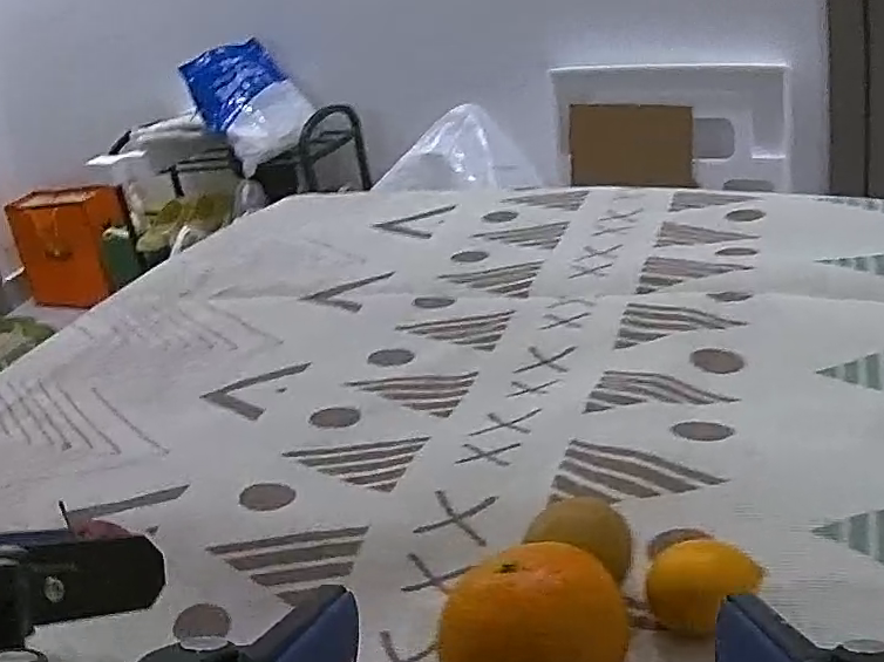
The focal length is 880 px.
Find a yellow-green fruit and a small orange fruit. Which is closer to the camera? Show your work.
Yellow-green fruit: at (597, 527), depth ~ 21.7 cm
Small orange fruit: at (531, 633), depth ~ 18.0 cm
Comparison: 18.0 < 21.7
Closer: small orange fruit
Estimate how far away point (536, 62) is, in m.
1.680
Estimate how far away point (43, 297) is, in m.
2.385
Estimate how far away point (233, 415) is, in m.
0.318
